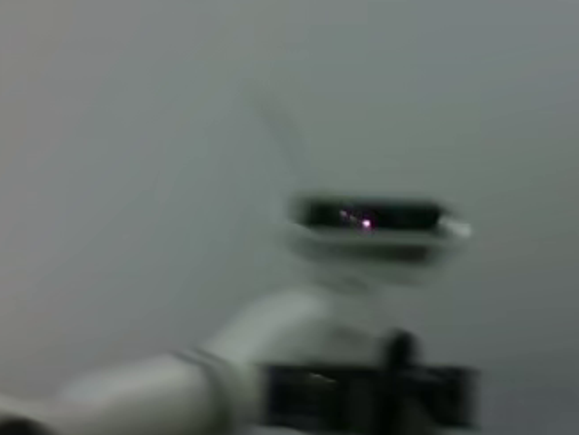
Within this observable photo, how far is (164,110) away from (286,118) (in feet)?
0.260

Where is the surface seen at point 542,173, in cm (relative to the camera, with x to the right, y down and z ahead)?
(17.2, -3.0, 72.1)

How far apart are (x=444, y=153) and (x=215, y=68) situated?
162 millimetres

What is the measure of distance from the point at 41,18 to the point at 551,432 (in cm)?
42.5

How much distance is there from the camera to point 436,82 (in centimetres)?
72.6

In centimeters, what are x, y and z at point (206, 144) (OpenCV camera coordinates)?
(-5.3, -4.7, 70.7)

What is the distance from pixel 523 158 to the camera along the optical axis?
0.722 m

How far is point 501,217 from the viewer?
71.3cm

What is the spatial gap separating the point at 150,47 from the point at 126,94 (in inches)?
1.40

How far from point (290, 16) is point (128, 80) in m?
0.115

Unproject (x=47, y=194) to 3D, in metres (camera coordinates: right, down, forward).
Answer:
(-0.152, -0.014, 0.695)

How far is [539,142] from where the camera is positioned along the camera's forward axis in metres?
0.725

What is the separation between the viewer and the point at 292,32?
72.3 centimetres

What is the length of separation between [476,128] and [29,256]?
0.302m

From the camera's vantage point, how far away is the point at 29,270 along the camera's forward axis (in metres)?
0.686

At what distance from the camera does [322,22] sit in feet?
2.380

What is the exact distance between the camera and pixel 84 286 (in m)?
0.687

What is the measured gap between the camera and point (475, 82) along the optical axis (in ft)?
2.390
